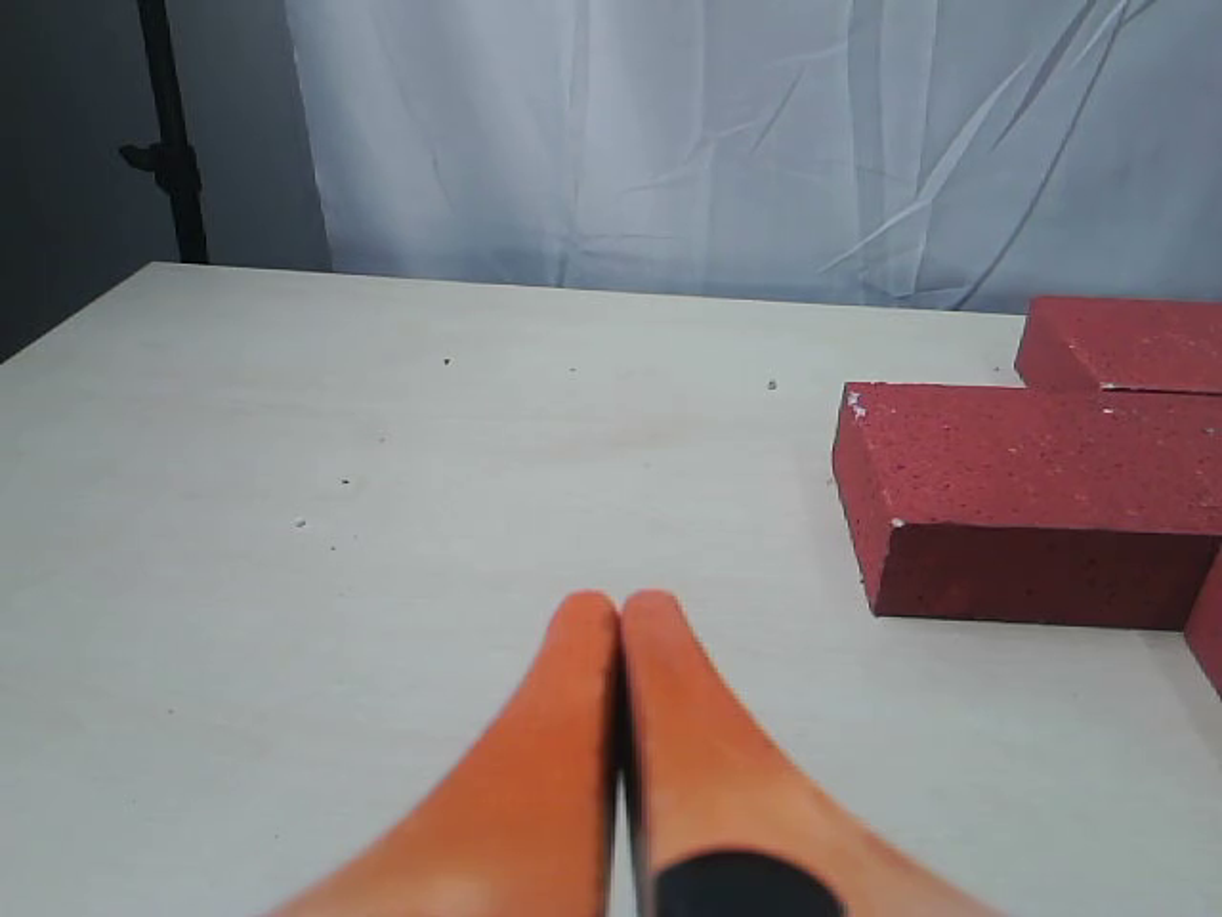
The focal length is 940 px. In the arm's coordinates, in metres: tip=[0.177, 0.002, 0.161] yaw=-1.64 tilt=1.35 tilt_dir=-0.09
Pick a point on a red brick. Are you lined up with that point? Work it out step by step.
Red brick: at (1041, 507)
Going straight down, the gripper lands: below the image
Gap right in the image: about 0.186 m
Gap up in the image: about 0.221 m
Image right, in the arm's axes = (cos(yaw), sin(yaw)) = (cos(-1.64), sin(-1.64)) = (-0.069, -0.998)
Image up, in the arm's axes = (-sin(yaw), cos(yaw)) = (0.998, -0.069)
Move = gap right * image right + gap up * image up = 0.186 * (-0.069, -0.998) + 0.221 * (0.998, -0.069) = (0.208, -0.201) m
Goal = tip + move = (0.177, 0.002) + (0.208, -0.201) = (0.385, -0.199) m
Distance to move = sqrt(0.208^2 + (-0.201)^2) = 0.289 m
Lined up (within 0.02 m)? 0.289 >= 0.02, so no
